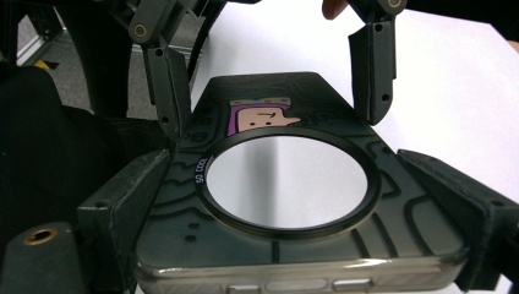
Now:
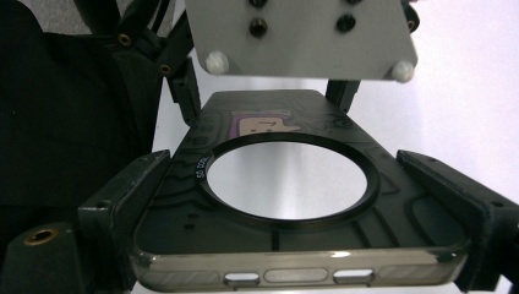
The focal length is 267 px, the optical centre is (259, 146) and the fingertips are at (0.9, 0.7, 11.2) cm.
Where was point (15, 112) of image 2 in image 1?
[5, 153]
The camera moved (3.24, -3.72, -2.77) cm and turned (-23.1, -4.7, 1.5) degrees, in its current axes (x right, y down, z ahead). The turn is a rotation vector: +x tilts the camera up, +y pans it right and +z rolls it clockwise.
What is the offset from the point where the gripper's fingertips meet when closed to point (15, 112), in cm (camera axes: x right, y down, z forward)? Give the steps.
Match in image 1: (5, 153)
Lens distortion: small
Corrected for the turn = (5, 153) rotated by (23.1, 4.7, -1.5) degrees = (28, 51)
Parallax in y = 51 - 112 = -61 px
Pixels from centre = 51 - 146 = -95 px
Depth = (focal length * move down - pixels from centre * move ahead) / parallax = (267 * (-3.72) - (-95) * (-2.77)) / (-61) = (-993.24 - 263.15) / (-61) = -1256.39 / (-61) = 20.6 cm
Right of the camera ≈ -19.0 cm
Down from the camera ≈ -2.7 cm
From the fingertips = (right, down, depth) - fingertips = (-19.0, -2.7, 20.6) - (0.9, 0.7, 11.2) = (-19.9, -3.4, 9.4) cm
Between the fingers? no
